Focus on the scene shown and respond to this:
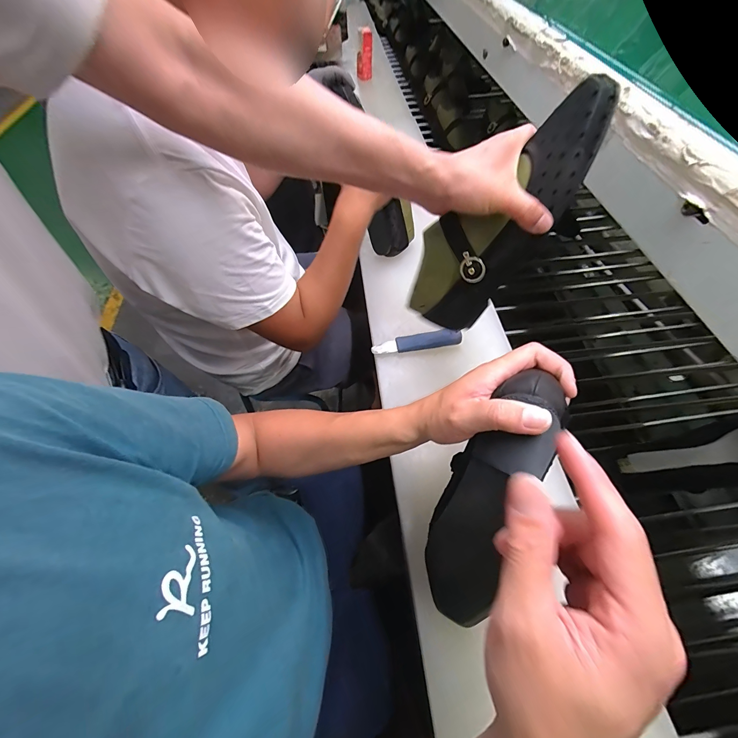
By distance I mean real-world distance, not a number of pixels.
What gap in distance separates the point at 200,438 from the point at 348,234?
0.367m

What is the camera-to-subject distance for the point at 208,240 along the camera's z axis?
0.373 meters

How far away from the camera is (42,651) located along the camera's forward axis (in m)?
0.146

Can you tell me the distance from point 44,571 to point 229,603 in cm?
13.8

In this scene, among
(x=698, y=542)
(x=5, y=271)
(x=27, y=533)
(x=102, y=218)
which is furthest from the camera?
(x=698, y=542)

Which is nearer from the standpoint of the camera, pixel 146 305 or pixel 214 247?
pixel 214 247

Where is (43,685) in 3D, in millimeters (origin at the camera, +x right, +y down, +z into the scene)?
(-146, 142, 142)

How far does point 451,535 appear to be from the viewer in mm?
312

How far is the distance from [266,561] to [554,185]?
49.4 centimetres

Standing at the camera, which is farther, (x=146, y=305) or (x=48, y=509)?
(x=146, y=305)

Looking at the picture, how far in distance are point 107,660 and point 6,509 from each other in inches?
3.66

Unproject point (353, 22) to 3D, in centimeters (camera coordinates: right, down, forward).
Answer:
(-5.4, -122.9, 112.0)

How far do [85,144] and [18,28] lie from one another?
137 mm

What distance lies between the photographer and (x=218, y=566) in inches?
10.10

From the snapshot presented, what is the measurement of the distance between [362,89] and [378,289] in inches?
40.36

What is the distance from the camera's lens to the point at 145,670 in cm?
17.9

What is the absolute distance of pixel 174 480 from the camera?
0.253m

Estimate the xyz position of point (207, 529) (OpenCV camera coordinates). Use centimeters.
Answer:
(-13.8, 13.7, 27.0)

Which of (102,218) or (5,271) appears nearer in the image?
(5,271)

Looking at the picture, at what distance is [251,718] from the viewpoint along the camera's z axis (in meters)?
0.234

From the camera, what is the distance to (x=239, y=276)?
420 mm

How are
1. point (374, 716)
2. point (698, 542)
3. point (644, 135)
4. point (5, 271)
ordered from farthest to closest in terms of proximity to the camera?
point (698, 542)
point (374, 716)
point (644, 135)
point (5, 271)

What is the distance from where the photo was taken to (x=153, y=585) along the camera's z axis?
200 mm
